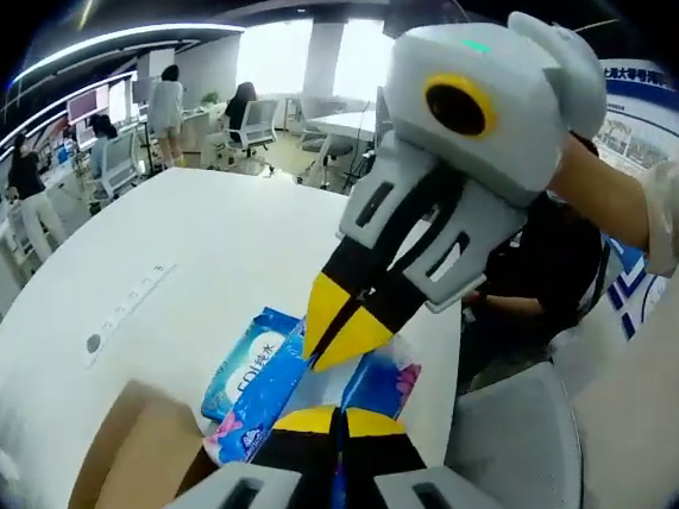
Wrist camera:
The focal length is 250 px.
- which farther the blue soft tissue pack located at (261, 379) vs the white table located at (211, 237): The white table
- farther one between the surface at (444, 164) and the socket strip located at (127, 308): The socket strip located at (127, 308)
- the surface at (188, 364) z-depth: 28.9cm
- the surface at (250, 92)-the surface at (341, 90) closer to camera: The surface at (250, 92)
